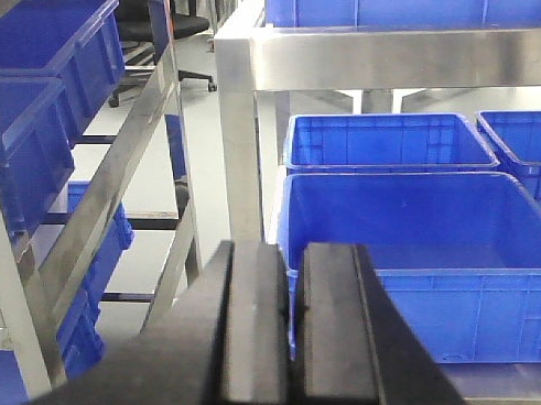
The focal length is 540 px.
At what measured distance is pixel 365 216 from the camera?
1046 mm

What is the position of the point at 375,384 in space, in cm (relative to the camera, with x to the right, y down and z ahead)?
(1.3, 2.3, 7.2)

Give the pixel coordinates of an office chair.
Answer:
[171,3]

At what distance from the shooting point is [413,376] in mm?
73

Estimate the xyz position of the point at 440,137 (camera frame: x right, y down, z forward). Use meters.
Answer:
(0.412, -0.160, 1.313)

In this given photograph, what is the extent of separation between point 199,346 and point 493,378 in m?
0.822

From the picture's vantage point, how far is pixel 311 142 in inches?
52.71

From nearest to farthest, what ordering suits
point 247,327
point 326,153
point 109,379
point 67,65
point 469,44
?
1. point 109,379
2. point 247,327
3. point 469,44
4. point 67,65
5. point 326,153

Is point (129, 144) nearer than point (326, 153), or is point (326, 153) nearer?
point (129, 144)

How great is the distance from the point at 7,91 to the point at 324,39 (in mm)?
562

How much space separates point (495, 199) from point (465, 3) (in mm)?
532

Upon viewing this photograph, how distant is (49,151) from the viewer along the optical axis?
0.845m

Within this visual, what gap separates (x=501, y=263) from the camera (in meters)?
1.002

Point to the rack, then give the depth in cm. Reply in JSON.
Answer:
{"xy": [419, 54], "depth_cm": 54.2}

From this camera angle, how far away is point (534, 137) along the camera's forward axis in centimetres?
125.5

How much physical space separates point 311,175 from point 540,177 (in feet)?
1.419

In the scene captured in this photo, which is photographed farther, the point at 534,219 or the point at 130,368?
the point at 534,219

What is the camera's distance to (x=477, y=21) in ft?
1.876

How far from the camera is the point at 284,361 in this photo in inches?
3.28
